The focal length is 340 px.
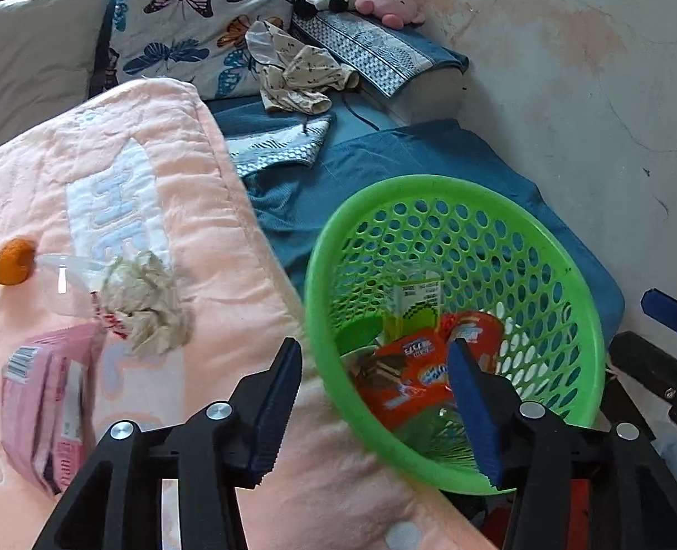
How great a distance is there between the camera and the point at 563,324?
0.29 meters

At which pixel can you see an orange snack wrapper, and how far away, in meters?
(407, 376), 0.306 meters

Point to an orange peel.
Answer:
[14, 262]

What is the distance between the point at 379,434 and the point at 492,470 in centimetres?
11.7

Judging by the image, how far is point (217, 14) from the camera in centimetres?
74.8

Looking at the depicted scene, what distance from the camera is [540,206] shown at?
2.485 feet

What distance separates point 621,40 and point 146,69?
1195 mm

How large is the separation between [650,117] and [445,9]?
64.1cm

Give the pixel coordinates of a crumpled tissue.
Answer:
[145,304]

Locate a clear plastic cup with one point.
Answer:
[67,282]

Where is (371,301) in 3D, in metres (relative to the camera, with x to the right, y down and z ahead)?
(0.043, 0.035, 0.444)

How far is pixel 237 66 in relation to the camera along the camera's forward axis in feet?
2.64

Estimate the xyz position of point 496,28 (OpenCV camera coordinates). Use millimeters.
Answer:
(396, -641, 651)

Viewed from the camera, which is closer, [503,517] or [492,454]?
[492,454]

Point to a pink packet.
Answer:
(50,410)

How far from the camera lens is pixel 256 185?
2.208ft

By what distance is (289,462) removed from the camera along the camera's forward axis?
0.574 feet

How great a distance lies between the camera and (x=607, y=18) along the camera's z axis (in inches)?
15.59

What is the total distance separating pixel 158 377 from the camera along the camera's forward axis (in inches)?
7.48

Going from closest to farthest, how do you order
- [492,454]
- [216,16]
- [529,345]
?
[492,454] < [529,345] < [216,16]

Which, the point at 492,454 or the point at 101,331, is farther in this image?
the point at 101,331

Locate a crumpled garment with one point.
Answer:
[301, 76]

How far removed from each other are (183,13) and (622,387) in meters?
1.71
